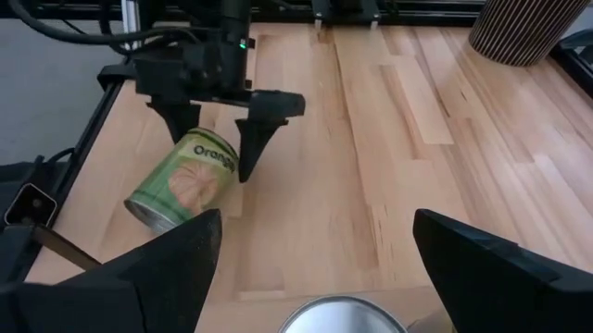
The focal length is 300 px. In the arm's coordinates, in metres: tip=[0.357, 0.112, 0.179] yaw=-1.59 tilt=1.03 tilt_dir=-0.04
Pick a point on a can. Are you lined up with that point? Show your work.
Can: pixel (180, 191)
Spot straight below the gripper: (302, 328)
Error right in the image ≈ -0.110 m
Error up in the image ≈ 0.097 m
Image right, in the arm's axes = (cos(yaw), sin(yaw)) = (cos(-1.59), sin(-1.59)) = (-0.019, -1.000)
Image up, in the arm's axes = (-sin(yaw), cos(yaw)) = (1.000, -0.019)
Move = error right * image right + error up * image up = -0.110 * (-0.019, -1.000) + 0.097 * (1.000, -0.019) = (0.099, 0.108) m
Goal = tip + move = (0.357, 0.112) + (0.099, 0.108) = (0.456, 0.220) m
Length of the move = sqrt(0.099^2 + 0.108^2) = 0.147 m
Lined up (within 0.02 m)? 0.147 >= 0.02, so no
